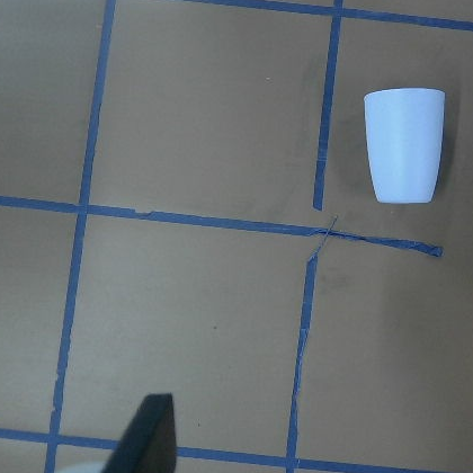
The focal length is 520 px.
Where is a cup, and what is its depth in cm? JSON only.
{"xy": [402, 116], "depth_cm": 48.7}
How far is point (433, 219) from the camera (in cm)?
55.3
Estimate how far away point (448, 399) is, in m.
0.543
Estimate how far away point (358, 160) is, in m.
0.556
